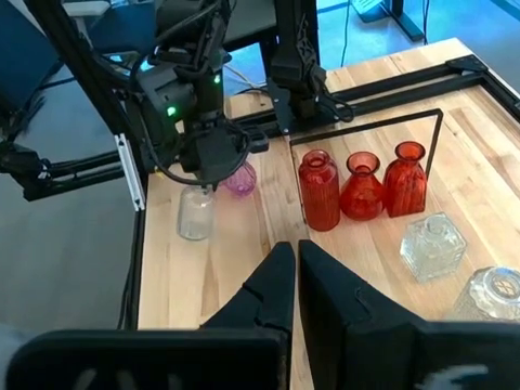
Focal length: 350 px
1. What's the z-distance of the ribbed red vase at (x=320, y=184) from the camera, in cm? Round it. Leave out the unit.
45
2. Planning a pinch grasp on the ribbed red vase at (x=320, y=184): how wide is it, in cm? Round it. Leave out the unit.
5
